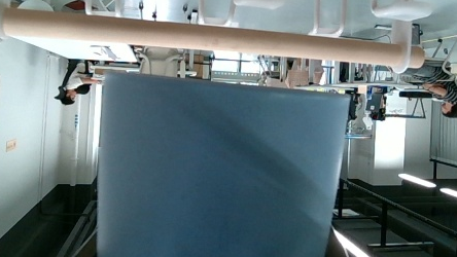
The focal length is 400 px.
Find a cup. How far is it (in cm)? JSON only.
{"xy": [220, 200], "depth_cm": 11.4}
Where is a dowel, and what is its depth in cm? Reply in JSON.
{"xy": [188, 36], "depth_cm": 21.1}
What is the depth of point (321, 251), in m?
0.12
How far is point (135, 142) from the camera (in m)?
0.11
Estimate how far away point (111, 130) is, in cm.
11.3
